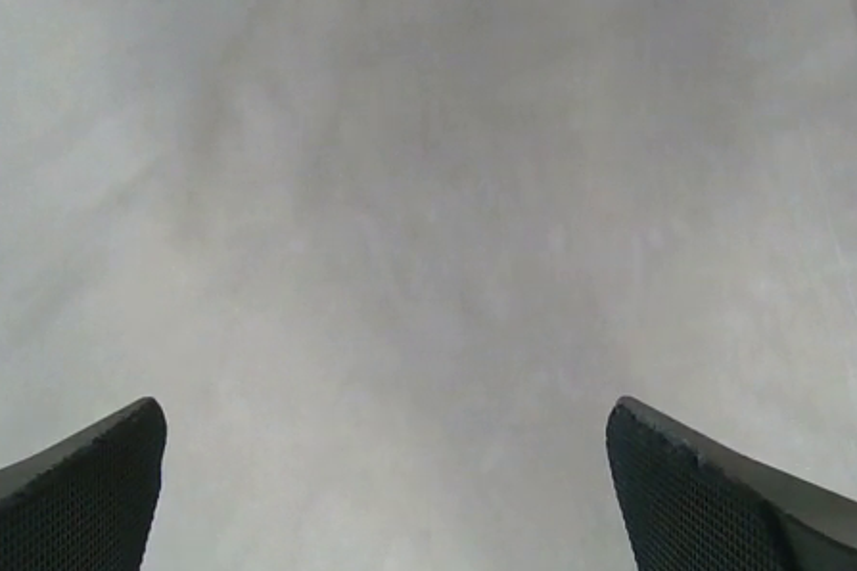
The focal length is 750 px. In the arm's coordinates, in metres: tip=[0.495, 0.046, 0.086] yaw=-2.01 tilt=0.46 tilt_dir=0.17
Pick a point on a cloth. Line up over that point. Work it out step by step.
Cloth: at (401, 238)
Going straight down, the gripper lands at: (454, 277)
Error right in the picture: about -0.015 m
Error up in the picture: about 0.011 m
Picture right, in the arm's axes = (cos(yaw), sin(yaw)) = (cos(-2.01), sin(-2.01)) = (-0.425, -0.905)
Picture up, in the arm's axes = (-sin(yaw), cos(yaw)) = (0.905, -0.425)
Move = error right * picture right + error up * picture up = -0.015 * (-0.425, -0.905) + 0.011 * (0.905, -0.425) = (0.016, 0.009) m
Goal = tip + move = (0.495, 0.046) + (0.016, 0.009) = (0.511, 0.055) m
Length of the move = sqrt(0.016^2 + 0.009^2) = 0.018 m
Lined up to begin with (within 0.02 m)? 0.018 < 0.02, so yes
